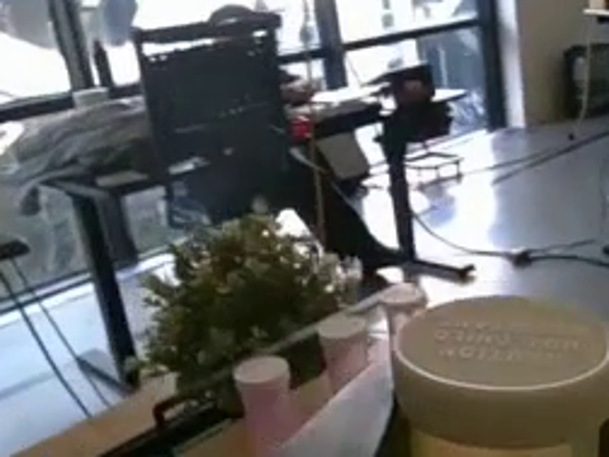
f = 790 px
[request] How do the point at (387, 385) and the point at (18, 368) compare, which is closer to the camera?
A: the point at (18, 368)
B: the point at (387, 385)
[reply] B
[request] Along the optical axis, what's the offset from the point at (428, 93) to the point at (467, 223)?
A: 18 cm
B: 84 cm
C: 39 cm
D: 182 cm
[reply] B
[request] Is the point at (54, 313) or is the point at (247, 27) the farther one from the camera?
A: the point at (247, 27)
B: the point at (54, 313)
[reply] B
